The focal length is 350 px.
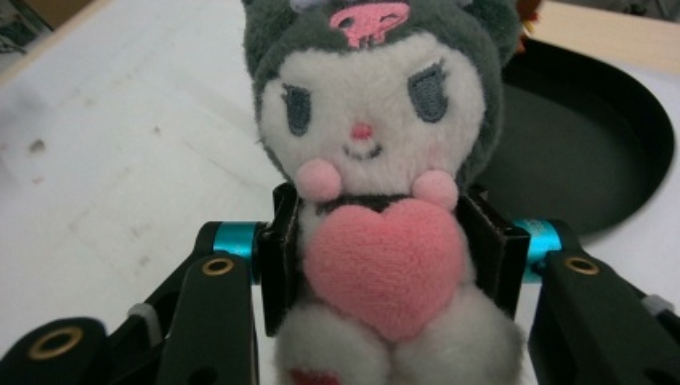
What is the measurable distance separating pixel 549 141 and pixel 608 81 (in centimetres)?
5.7

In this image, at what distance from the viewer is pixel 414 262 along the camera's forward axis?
2.41 inches

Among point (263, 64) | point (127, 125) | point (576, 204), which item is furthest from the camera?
point (127, 125)

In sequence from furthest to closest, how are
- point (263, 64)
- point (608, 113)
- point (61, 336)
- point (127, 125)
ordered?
1. point (127, 125)
2. point (608, 113)
3. point (263, 64)
4. point (61, 336)

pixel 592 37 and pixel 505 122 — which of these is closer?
pixel 505 122

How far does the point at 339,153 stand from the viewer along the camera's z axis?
6.8 centimetres

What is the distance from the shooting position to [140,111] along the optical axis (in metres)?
0.380

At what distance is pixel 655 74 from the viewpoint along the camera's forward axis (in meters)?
0.263

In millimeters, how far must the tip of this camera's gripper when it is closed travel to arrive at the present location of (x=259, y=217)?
180

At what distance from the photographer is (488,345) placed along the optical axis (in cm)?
6.2

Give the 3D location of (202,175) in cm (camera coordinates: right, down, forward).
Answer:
(-12.3, -1.5, 31.2)

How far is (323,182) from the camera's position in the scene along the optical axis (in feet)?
0.221

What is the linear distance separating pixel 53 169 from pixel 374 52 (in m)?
0.430

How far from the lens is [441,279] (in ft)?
0.206

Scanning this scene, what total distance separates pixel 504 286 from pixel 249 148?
27.4 cm

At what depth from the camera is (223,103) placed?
35.4 centimetres

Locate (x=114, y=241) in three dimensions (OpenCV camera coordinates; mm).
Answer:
(-194, 43, 299)

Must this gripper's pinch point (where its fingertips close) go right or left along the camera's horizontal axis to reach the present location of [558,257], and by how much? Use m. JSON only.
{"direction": "right", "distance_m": 0.035}

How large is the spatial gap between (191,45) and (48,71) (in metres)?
0.221

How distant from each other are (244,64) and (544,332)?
1.242ft

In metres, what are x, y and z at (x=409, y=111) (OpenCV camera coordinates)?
(0.013, -0.015, 0.066)

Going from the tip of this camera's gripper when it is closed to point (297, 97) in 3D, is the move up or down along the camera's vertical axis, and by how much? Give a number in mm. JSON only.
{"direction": "up", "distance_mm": 25}

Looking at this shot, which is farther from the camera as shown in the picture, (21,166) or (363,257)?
(21,166)

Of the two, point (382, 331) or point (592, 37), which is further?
point (592, 37)

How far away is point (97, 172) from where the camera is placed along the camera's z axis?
1.140 ft

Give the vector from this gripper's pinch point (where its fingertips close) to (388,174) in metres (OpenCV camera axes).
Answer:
(0.001, -0.010, -0.044)

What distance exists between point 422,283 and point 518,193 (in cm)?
21.0
